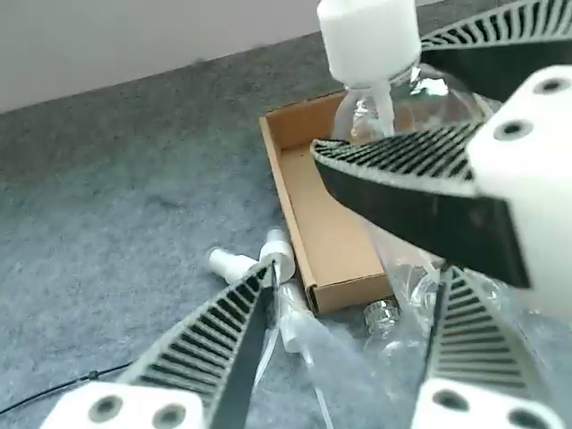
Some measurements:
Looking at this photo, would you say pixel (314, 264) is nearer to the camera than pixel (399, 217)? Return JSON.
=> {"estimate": false}
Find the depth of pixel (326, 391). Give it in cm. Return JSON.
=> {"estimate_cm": 23.2}
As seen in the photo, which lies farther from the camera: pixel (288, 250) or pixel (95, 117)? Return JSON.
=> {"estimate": "pixel (95, 117)"}
